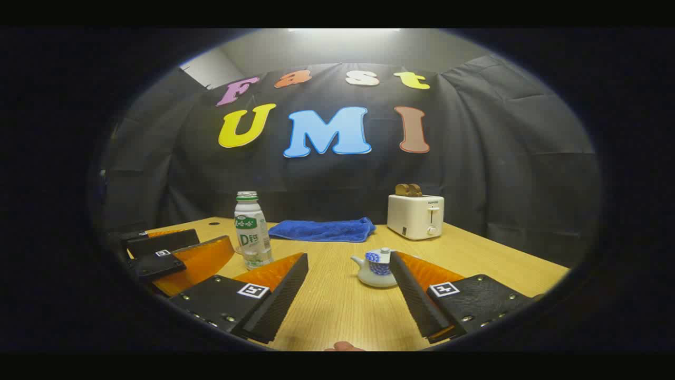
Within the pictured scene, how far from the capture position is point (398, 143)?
0.64 m

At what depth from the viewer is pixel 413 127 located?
24.52 inches

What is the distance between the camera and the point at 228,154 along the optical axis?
0.67 metres

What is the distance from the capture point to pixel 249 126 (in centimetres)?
63.3

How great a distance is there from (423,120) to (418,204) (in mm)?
542

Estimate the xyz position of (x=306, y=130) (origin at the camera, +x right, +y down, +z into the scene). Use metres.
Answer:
(-0.143, -0.368, 0.639)

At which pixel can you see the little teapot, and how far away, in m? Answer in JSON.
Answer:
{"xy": [375, 269], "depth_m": 0.239}

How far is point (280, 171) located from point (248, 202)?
46.8 cm

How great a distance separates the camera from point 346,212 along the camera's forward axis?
0.70 metres

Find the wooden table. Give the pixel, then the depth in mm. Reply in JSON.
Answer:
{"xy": [337, 311], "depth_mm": 178}

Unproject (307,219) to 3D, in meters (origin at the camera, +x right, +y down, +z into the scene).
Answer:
(-0.137, 0.085, 0.718)

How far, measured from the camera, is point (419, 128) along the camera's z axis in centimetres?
62.0

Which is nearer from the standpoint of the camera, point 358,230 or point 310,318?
point 310,318

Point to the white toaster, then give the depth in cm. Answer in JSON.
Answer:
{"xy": [415, 216], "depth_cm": 45.8}

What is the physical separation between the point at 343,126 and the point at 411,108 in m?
0.39

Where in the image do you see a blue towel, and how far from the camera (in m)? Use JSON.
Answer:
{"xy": [322, 230], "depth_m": 0.559}

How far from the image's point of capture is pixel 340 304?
0.20m

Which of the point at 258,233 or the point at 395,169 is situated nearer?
the point at 258,233

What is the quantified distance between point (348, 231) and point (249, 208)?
14.83 inches

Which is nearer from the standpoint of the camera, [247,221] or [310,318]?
[310,318]

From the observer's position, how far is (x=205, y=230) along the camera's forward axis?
475 mm
